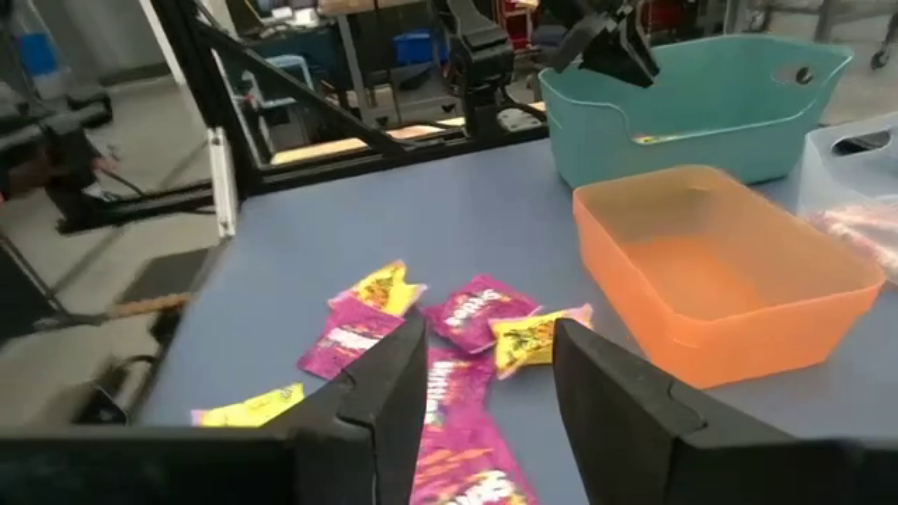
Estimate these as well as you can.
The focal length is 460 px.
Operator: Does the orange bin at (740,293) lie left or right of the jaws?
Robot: right
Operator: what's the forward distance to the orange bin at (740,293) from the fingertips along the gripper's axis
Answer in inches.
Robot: 8.8in
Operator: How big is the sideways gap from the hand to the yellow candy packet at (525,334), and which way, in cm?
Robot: right: 4.1cm
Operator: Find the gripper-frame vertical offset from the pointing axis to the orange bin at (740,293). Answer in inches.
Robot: down: 3.8in
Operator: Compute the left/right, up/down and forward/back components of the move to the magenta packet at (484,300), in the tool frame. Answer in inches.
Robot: right: 0.6in, down: 4.5in, forward: 9.8in
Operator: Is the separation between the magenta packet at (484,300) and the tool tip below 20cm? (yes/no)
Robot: no
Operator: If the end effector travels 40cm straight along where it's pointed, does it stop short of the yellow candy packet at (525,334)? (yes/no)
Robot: no
